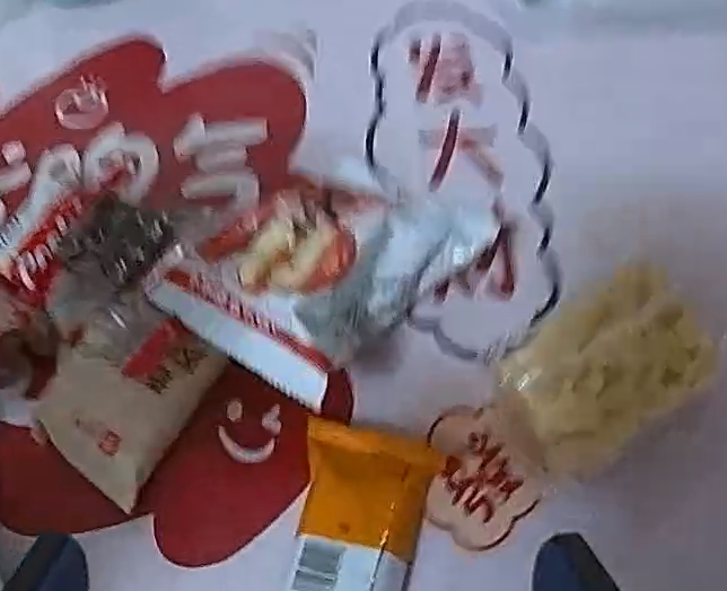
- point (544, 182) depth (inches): 12.7
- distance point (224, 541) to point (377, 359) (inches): 3.8
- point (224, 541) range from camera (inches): 9.8
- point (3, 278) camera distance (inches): 11.9
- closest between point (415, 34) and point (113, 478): point (113, 478)
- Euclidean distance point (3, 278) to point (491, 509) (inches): 9.7
